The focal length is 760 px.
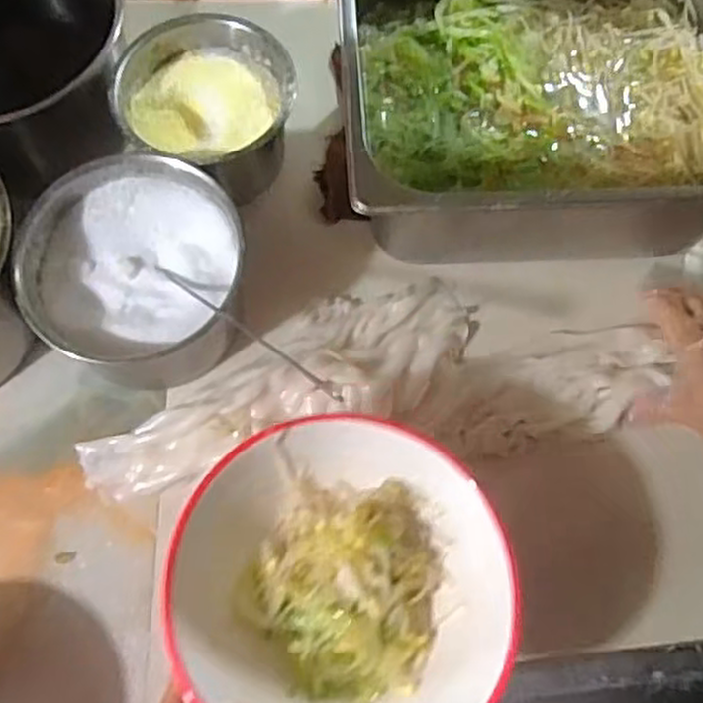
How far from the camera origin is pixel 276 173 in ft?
2.11

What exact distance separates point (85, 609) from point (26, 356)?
20.1cm

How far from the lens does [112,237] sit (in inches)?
21.78

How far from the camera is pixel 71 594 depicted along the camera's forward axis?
21.62 inches

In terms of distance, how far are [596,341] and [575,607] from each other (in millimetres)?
198

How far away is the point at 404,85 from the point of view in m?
0.60

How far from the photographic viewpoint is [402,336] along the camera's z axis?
0.61 m

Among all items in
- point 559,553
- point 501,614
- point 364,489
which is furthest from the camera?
point 559,553

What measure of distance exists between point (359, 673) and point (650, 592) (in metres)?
0.23

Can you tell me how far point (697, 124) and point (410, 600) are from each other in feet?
1.35

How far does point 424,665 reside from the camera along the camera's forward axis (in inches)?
18.46

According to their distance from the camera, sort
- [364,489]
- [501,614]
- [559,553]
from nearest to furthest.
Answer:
[501,614]
[364,489]
[559,553]

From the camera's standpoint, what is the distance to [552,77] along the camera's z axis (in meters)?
0.60

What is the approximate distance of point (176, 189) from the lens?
1.815 ft

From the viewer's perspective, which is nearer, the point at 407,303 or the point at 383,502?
the point at 383,502

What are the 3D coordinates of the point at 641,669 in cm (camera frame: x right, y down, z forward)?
(19.8, 21.7, 54.7)

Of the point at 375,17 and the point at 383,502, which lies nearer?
the point at 383,502

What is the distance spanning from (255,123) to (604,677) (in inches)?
18.64

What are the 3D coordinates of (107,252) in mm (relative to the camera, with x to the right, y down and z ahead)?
(-183, -74, 555)

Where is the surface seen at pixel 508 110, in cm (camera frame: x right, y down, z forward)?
(12.3, -19.0, 58.8)

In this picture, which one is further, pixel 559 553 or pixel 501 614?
pixel 559 553

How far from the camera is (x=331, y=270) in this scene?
658 mm

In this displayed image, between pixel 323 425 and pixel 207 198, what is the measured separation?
0.19 m
